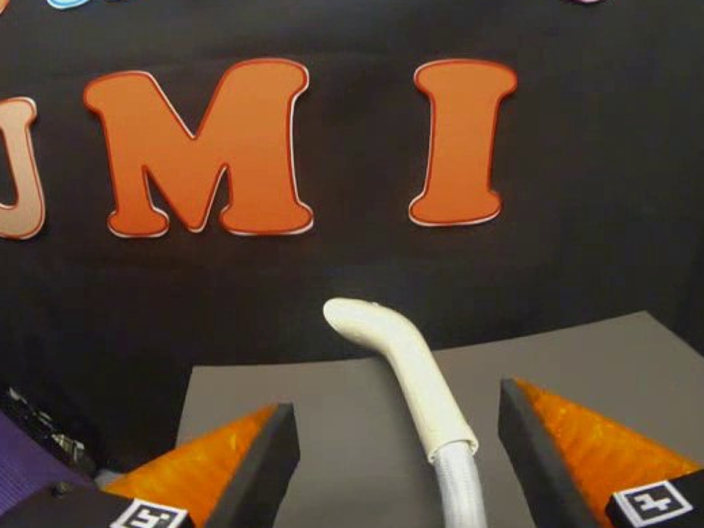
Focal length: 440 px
Prompt: Compare the depth of the spot at x=623, y=309 and the grey board located at x=604, y=374; which is closer to the camera?
Response: grey board located at x=604, y=374

Prompt: Tell me the distance between the grey board located at x=604, y=374 and the spot at x=352, y=410. [cm] A rough figure will do. Leave out the unit.
Response: 25

Prompt: How much farther off is the spot at x=293, y=240 than the spot at x=352, y=410? [cm] A rough figure will do. Leave out the unit.
Response: 36

Prompt: The spot at x=153, y=3: less than 93 centimetres from camera?
Response: yes

Prompt: What distance separates the spot at x=446, y=134 from the spot at x=642, y=386? [cm] A rough figure will do. Leave out the unit.
Response: 51

Prompt: What is the distance between the camera and the spot at x=234, y=360? [cm] A rough figure will do. Leave out the unit.
Response: 82

Prompt: Is the camera closer to the spot at x=642, y=386 than to the spot at x=446, y=134?
Response: yes

Prompt: how far is the spot at x=234, y=360 from the spot at x=623, y=309 in real life
[cm] A rough figure will do. Leave out the unit.
Response: 84

